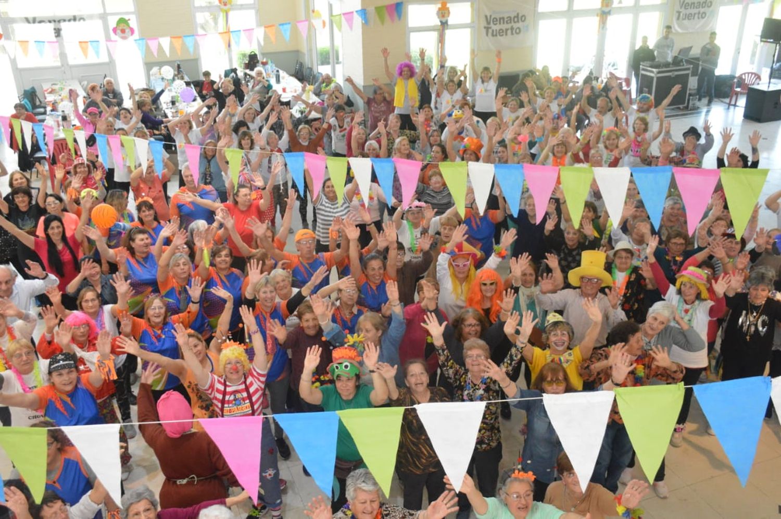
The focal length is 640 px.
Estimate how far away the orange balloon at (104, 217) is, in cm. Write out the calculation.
Edge pixels: (90, 216), (118, 216)
True span ≈ 24.6 cm
Span in the image = 118 - 90 = 28 px
Depth = focal length · true span / span in the image = 640 · 24.6 / 28 = 562.3 cm
